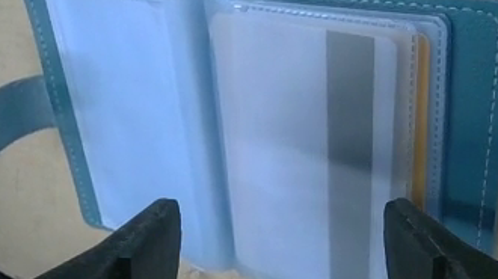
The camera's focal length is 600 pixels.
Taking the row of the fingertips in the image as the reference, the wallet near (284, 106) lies above it.
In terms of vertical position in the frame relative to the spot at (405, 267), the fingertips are further up.
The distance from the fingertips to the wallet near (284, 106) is 3.0cm.
